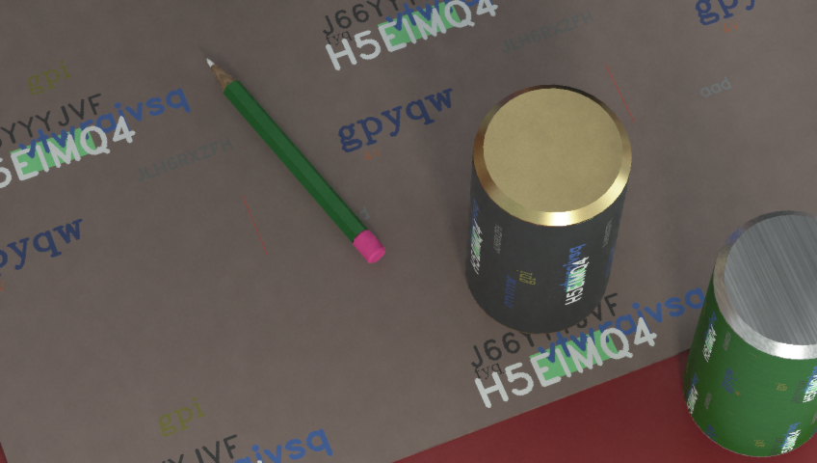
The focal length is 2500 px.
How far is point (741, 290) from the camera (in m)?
1.012
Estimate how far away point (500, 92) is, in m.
1.188
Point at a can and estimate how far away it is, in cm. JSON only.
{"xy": [545, 207], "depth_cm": 102.7}
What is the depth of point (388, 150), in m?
1.174
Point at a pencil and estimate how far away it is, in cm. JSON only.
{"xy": [300, 166], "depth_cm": 116.0}
